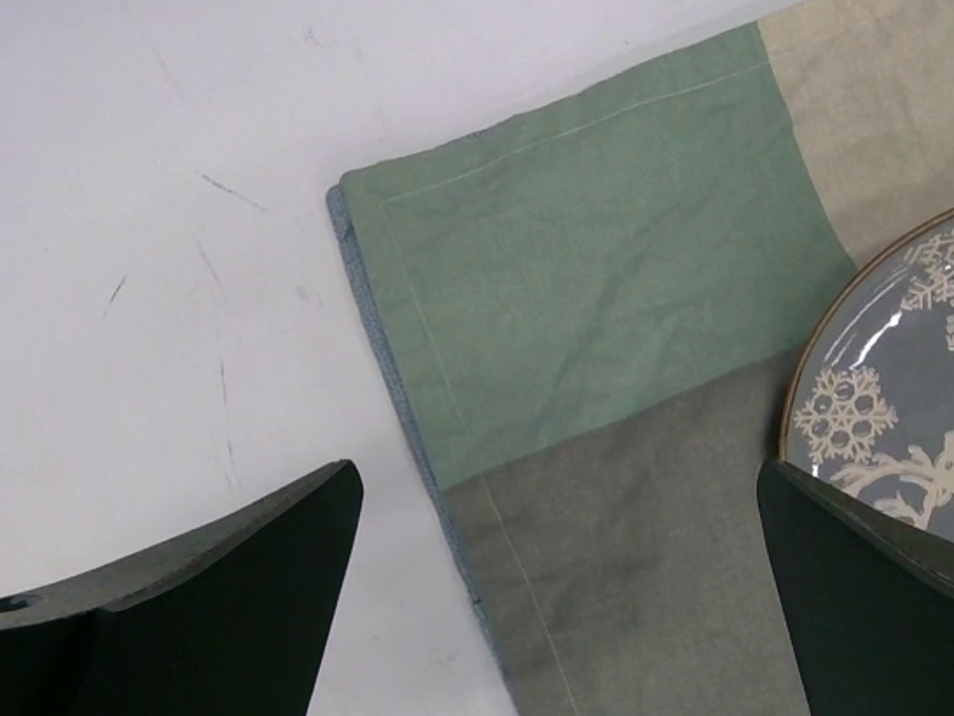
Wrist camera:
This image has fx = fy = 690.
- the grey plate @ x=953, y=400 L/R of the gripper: right
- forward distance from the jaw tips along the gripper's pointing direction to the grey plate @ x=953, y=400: 10.5 cm
